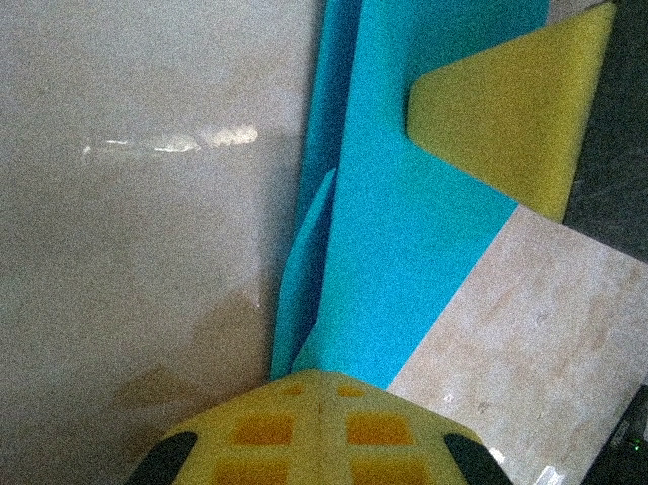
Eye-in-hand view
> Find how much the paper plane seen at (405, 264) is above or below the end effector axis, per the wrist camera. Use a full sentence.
In the end effector frame, the vertical misalignment between the approach axis and the paper plane seen at (405, 264) is 2.1 cm up.
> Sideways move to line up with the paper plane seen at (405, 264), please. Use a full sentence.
Seen from the wrist camera, the paper plane seen at (405, 264) is offset from the fingertips by 2.3 cm to the right.
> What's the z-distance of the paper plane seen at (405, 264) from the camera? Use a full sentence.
The range from the camera to the paper plane seen at (405, 264) is 10.7 cm.
